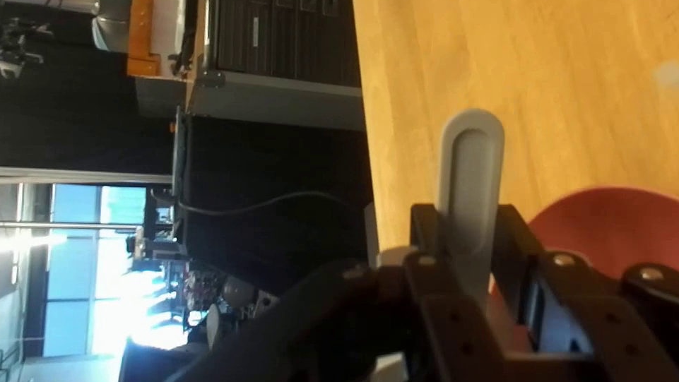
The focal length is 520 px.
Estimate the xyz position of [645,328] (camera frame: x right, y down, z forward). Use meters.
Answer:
(0.056, 0.025, 0.093)

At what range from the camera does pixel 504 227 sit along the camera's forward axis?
0.152 metres

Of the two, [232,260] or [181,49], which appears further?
[232,260]

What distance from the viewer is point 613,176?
0.911 feet

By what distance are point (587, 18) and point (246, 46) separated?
133.5 centimetres

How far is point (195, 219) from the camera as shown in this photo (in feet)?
6.085

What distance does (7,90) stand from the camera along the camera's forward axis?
2.339 m

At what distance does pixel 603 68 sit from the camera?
0.943 ft

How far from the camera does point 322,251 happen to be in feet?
6.485

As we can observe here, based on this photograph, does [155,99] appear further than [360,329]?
Yes

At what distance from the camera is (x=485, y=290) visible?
0.162 meters

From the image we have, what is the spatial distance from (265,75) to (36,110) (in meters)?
1.394

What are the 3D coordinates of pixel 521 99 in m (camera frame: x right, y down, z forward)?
(0.127, -0.064, 0.354)

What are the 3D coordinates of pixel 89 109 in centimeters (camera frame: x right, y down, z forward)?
(-113.3, -37.1, 242.5)

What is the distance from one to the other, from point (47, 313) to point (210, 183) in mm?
3946

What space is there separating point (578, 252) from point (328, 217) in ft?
5.802

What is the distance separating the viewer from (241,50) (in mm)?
1519

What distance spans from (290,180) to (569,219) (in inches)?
69.30

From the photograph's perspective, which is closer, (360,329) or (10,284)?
(360,329)

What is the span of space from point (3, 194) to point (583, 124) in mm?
4814

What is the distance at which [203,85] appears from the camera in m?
1.557

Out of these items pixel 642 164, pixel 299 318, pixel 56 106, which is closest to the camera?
pixel 299 318

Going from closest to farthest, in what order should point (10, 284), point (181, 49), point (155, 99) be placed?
point (181, 49)
point (155, 99)
point (10, 284)
